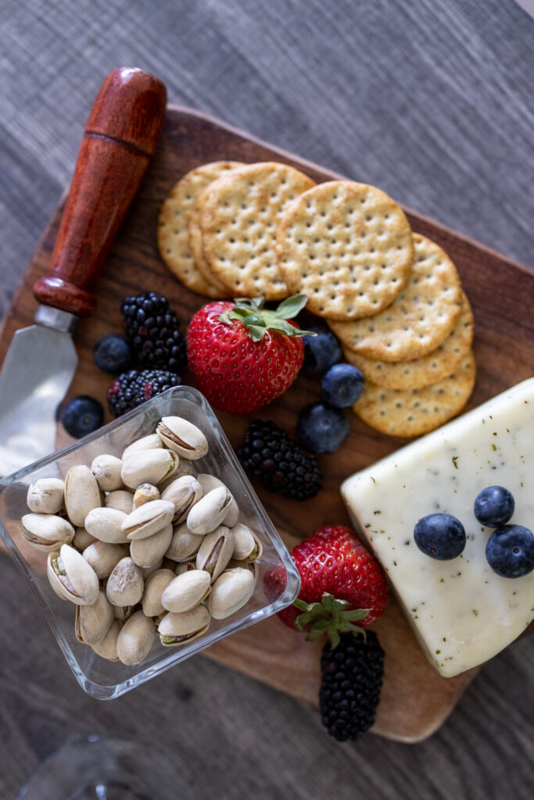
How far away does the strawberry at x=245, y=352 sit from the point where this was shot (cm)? ~31.7 cm
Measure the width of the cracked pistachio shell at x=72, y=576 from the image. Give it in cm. ~1.3 cm
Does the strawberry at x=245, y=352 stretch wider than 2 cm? Yes
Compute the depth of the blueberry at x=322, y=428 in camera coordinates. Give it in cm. ~34.1 cm
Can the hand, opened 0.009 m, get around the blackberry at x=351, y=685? No
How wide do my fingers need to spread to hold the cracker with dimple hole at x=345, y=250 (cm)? ~4.8 cm
